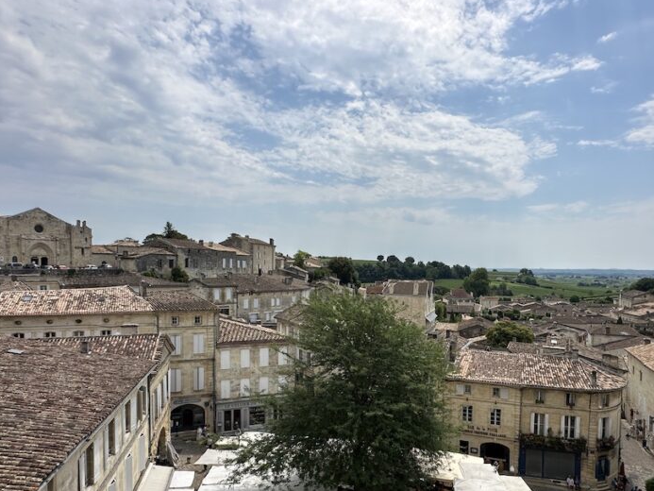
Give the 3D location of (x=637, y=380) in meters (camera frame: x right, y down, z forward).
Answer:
(27.04, 11.78, 39.17)

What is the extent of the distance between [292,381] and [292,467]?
5.56 m

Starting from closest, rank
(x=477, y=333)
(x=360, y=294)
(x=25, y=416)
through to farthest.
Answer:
(x=25, y=416) → (x=360, y=294) → (x=477, y=333)

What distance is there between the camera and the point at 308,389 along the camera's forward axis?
19.4 meters

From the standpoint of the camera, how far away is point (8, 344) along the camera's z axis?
675 inches

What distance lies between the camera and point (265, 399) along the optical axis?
20227 mm

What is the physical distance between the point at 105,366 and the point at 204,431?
54.4 ft

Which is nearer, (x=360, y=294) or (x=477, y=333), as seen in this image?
(x=360, y=294)

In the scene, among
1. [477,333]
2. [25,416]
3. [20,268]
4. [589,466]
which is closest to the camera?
[25,416]

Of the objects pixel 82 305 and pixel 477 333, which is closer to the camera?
pixel 82 305

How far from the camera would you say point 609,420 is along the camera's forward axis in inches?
1013

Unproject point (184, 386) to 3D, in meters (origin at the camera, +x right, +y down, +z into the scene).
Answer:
(-9.28, 9.38, 31.52)

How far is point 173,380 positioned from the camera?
31217 mm

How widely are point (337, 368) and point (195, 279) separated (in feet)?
153

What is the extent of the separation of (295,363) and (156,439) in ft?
28.5

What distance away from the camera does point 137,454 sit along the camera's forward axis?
19.0 meters

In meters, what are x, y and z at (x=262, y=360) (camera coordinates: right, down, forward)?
(-4.39, 8.09, 33.16)

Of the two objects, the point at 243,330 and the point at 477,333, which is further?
the point at 477,333

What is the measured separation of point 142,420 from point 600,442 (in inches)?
950

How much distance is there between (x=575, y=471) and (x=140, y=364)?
24228mm

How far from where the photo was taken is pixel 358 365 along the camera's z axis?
1874cm

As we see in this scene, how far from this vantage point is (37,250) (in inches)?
2647

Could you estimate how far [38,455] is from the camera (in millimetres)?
9242
